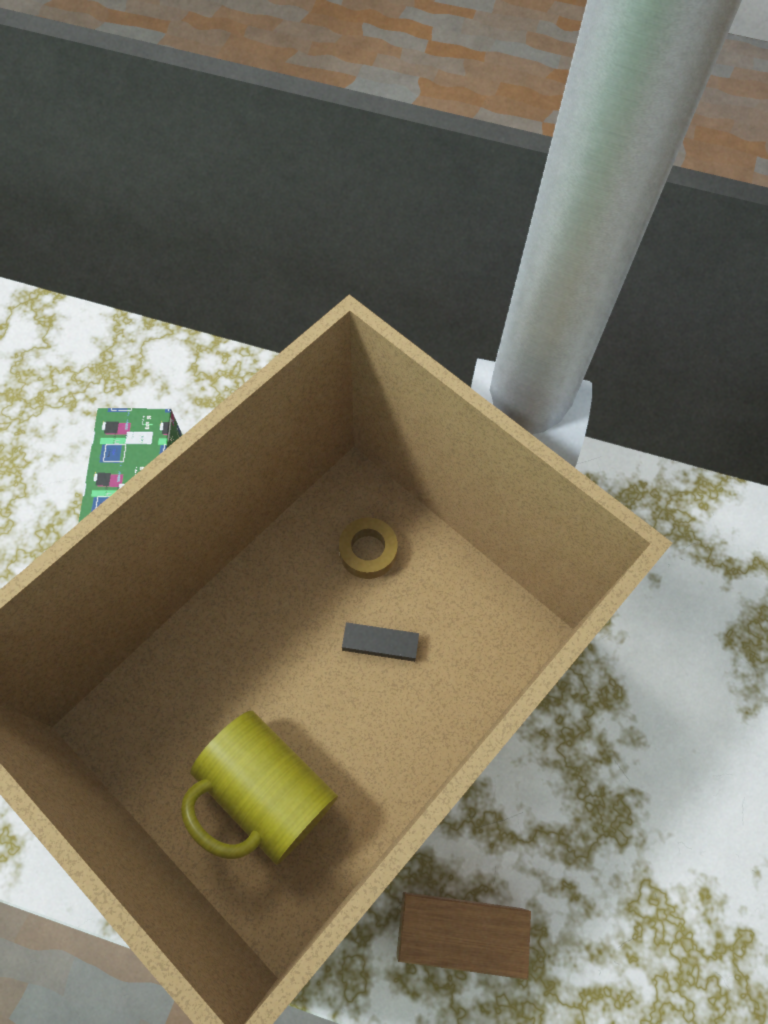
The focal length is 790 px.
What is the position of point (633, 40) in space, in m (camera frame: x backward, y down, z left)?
(-0.367, -0.220, -0.116)

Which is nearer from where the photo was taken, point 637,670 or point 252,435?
point 252,435

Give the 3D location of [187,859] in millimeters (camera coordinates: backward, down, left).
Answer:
(-643, 284, 160)

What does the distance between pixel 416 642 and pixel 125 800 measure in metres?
0.279

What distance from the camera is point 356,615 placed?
0.729m

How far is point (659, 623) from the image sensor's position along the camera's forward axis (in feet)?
2.410

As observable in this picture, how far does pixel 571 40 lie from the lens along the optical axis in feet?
7.858

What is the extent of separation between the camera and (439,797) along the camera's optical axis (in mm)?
462

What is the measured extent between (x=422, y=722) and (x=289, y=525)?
0.736 feet

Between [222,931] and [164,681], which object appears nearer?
[222,931]

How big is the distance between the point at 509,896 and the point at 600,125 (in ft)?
1.845

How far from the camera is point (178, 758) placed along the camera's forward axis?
0.675 meters

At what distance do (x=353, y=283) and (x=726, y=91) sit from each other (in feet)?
6.656

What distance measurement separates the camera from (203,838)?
1.909ft

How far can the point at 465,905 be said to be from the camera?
1.969 ft

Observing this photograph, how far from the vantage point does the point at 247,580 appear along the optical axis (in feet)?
2.428

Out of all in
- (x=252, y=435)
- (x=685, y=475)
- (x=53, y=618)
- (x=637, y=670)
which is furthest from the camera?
(x=685, y=475)
